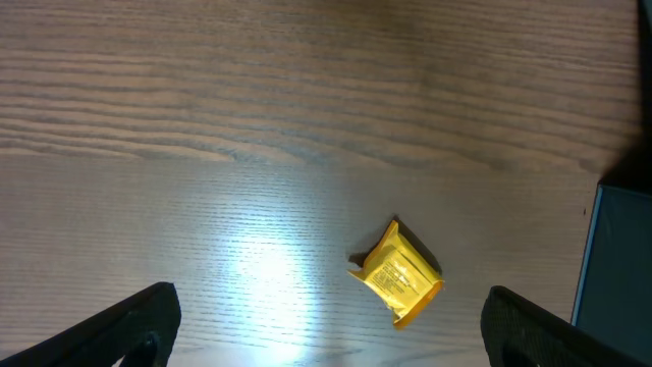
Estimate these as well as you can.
Determine the left-right offset of the packet from the fingertips. No need to be exact.
6 cm to the right
What's the along-axis gap between the gripper tips and the packet? No need to be exact.
~14 cm
